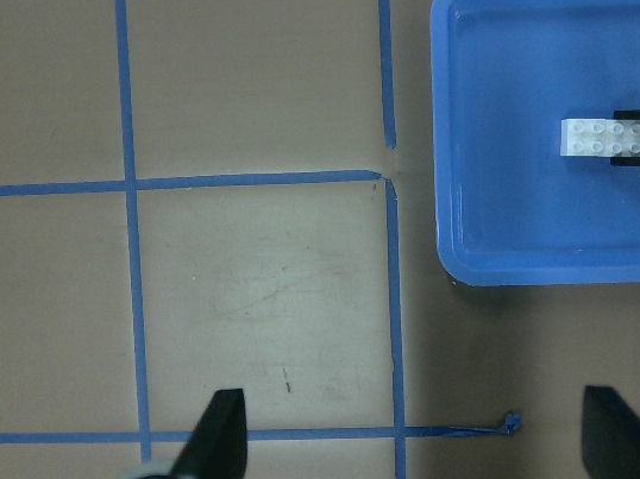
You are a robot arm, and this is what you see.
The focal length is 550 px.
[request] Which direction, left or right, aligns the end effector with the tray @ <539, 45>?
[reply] right
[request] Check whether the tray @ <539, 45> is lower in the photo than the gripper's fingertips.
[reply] no
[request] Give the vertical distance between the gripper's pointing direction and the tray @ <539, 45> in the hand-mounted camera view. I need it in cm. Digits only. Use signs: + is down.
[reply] -15.5
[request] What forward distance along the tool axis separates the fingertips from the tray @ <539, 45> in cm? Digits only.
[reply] 34.6
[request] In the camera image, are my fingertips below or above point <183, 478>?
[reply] above
